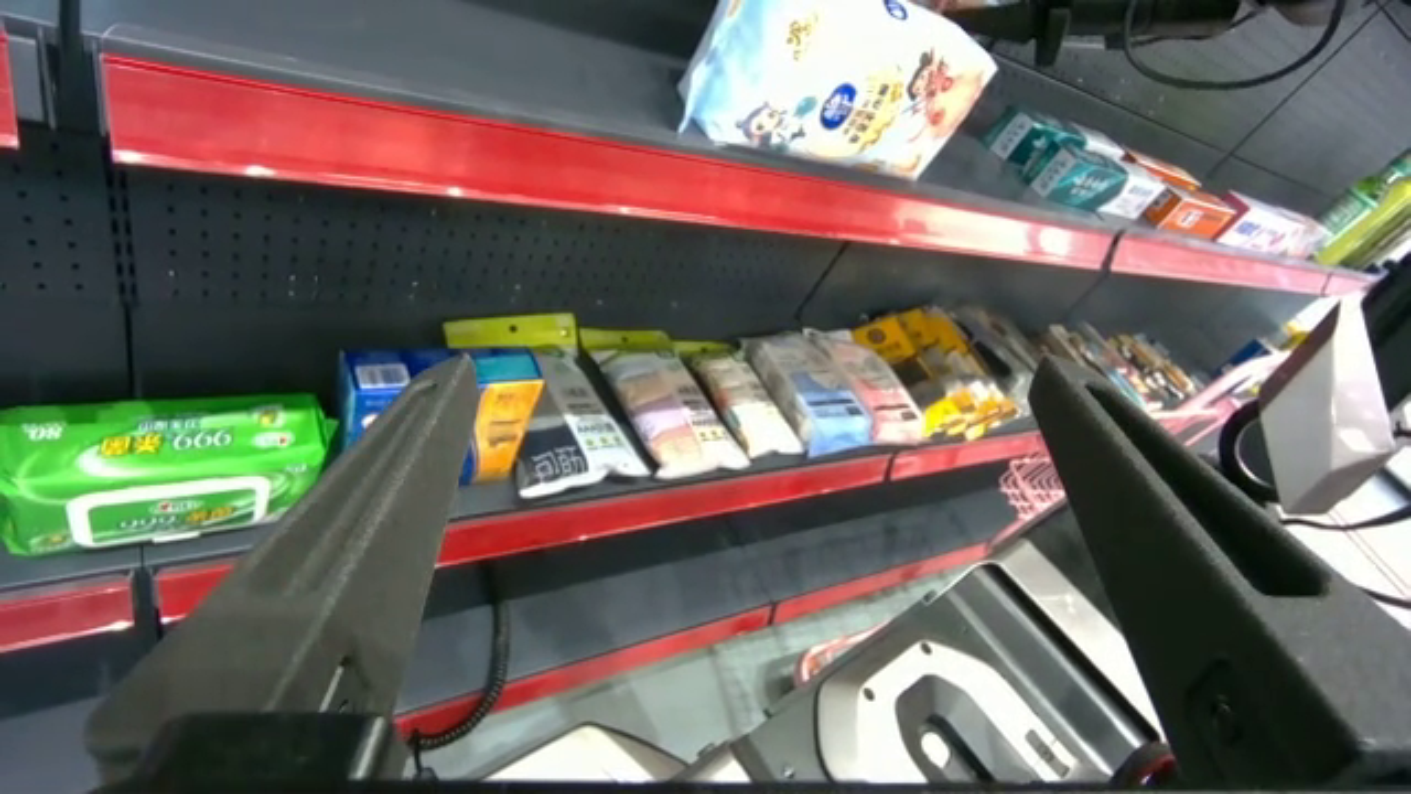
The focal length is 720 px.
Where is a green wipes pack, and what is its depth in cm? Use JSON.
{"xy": [164, 470], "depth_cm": 52.7}
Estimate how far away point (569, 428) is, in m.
0.766
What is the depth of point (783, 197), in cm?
48.7
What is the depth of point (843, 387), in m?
1.030
